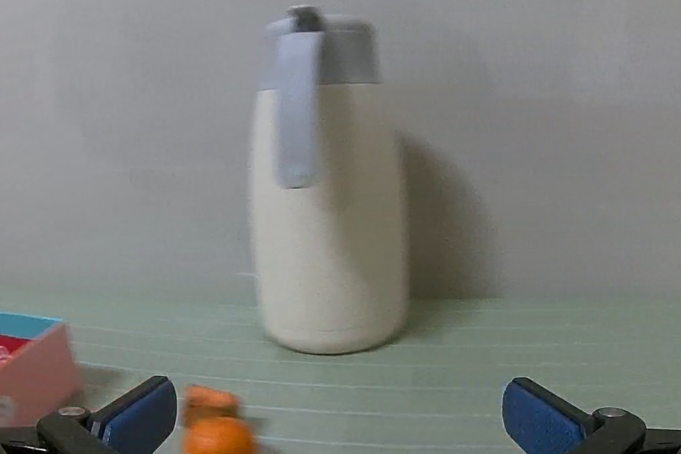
If this photo were flipped vertically, top to bottom, would the white thermos jug be on the left or right side of the orange fruit at (217,446)? Answer: Right.
If the picture loses rows of pixels from its top, does the orange fruit at (217,446) outlast the white thermos jug? Answer: Yes.
If a sorter got both items wrong, which would it have put in the 'small' bin: the orange fruit at (217,446) or the white thermos jug? Answer: The white thermos jug.
Is it wrong to say the white thermos jug isn't to the left of the orange fruit at (217,446)? Answer: No.
Sliding the camera sideways to centre the box at (2,365), which way should it move, left or right? Answer: Left.
